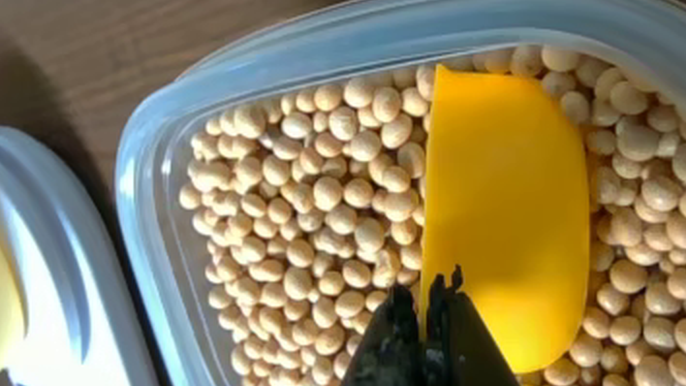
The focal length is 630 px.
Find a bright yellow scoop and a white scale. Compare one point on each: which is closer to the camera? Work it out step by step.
Bright yellow scoop: at (508, 165), depth ≈ 11.1 cm
White scale: at (82, 373), depth ≈ 34.1 cm
Compare the depths: 11.1 < 34.1
Closer to the camera: bright yellow scoop
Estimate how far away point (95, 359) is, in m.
0.33
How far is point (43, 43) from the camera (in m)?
0.32
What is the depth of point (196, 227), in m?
0.17
